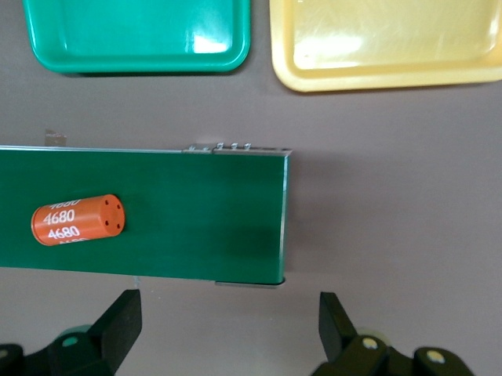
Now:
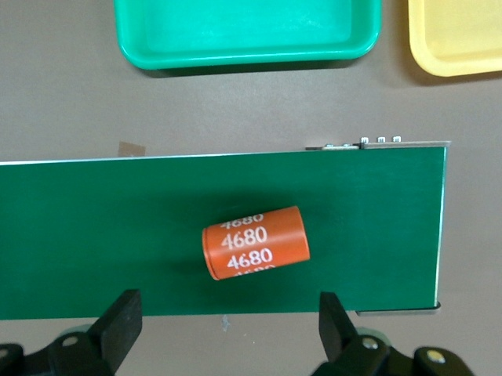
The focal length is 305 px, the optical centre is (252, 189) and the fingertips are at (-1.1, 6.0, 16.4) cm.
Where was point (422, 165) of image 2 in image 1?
[264, 170]
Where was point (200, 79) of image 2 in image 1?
[108, 80]
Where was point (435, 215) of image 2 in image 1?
[277, 211]
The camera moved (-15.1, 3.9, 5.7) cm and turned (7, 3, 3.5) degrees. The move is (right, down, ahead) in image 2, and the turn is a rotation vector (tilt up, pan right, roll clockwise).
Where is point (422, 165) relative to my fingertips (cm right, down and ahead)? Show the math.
Match in image 1: (264, 170)
Lens distortion: small
Corrected for the turn = (264, 170) rotated by (-7, -3, -3.5) degrees = (248, 207)
Parallax in x = 248 - 422 = -174 px
Pixels from centre = 248 - 252 = -4 px
Depth = (focal length · move right - pixels from centre · move ahead) / parallax = (305 · (-15.1) - (-4) · 5.7) / (-174) = (-4605.5 - (-22.8)) / (-174) = -4582.7 / (-174) = 26.3 cm
Right of the camera = (x - centre x) · depth / focal length = (422 - 252) · 26.3 / 305 = 14.7 cm
Down from the camera = (y - centre y) · depth / focal length = (165 - 189) · 26.3 / 305 = -2.1 cm
From the fingertips = (right, down, depth) - fingertips = (14.7, -2.1, 26.3) - (-1.1, 6.0, 16.4) = (15.8, -8.1, 9.9) cm
Between the fingers? no
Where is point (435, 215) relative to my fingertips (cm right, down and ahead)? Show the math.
Match in image 1: (277, 211)
Lens distortion: small
Corrected for the turn = (277, 211) rotated by (-7, -3, -3.5) degrees = (264, 248)
Parallax in x = 264 - 435 = -171 px
Pixels from centre = 264 - 252 = 12 px
Depth = (focal length · move right - pixels from centre · move ahead) / parallax = (305 · (-15.1) - 12 · 5.7) / (-171) = (-4605.5 - 68.4) / (-171) = -4673.9 / (-171) = 27.3 cm
Right of the camera ≈ 16.5 cm
Down from the camera ≈ 2.4 cm
From the fingertips = (right, down, depth) - fingertips = (16.5, 2.4, 27.3) - (-1.1, 6.0, 16.4) = (17.6, -3.6, 10.9) cm
Between the fingers? no
